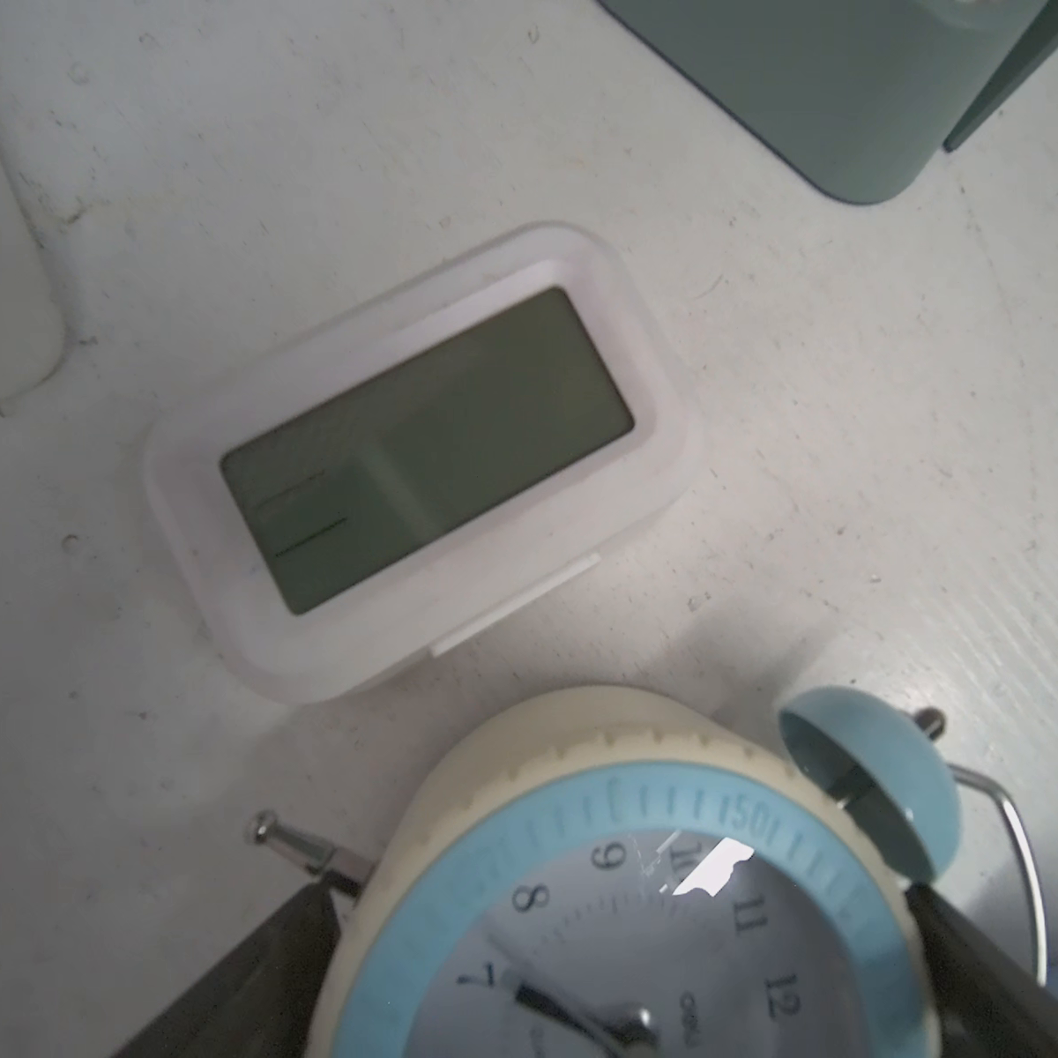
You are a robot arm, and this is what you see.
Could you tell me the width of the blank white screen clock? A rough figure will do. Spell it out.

sixty-six millimetres

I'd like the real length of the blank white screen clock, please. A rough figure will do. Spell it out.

one hundred five millimetres

